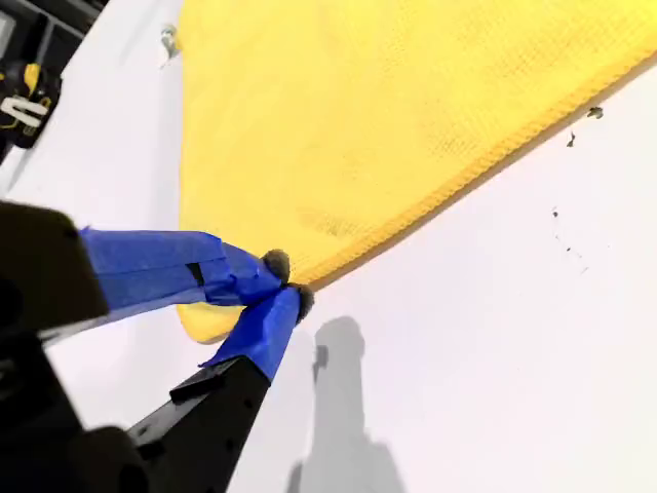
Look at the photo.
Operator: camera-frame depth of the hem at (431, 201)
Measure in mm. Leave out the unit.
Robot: 142
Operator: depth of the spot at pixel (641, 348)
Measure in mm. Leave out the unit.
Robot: 98
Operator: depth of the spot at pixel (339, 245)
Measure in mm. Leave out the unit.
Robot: 163
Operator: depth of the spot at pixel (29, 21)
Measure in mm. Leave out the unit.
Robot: 914
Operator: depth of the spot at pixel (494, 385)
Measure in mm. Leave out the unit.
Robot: 117
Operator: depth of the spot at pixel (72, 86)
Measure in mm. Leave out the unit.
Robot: 516
